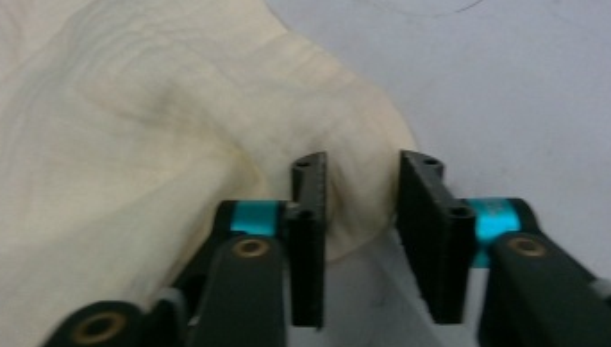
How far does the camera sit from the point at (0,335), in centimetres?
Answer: About 9.8 cm.
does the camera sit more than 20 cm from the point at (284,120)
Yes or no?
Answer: No.
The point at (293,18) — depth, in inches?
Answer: About 5.7 in.
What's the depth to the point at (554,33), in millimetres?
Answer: About 123 mm.
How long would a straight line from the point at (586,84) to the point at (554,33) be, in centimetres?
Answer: About 2.2 cm.
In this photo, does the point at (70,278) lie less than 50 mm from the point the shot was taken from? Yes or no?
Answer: No.
